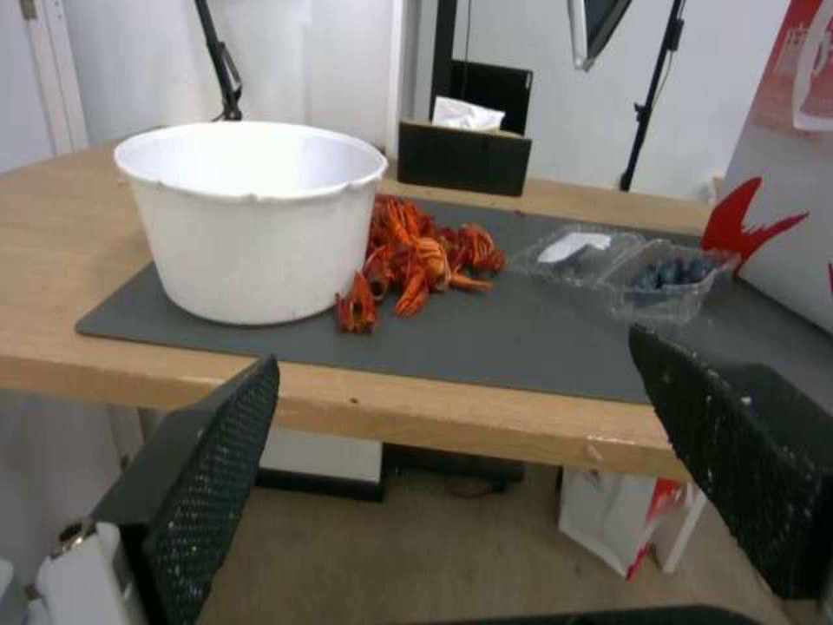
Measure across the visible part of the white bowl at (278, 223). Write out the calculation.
Real size ≈ 17.6 cm
Edges: (142, 223), (368, 223)
Size in pixels = 368 - 142 = 226 px
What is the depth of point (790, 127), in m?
0.485
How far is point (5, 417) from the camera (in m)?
0.737
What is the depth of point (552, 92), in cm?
290.8
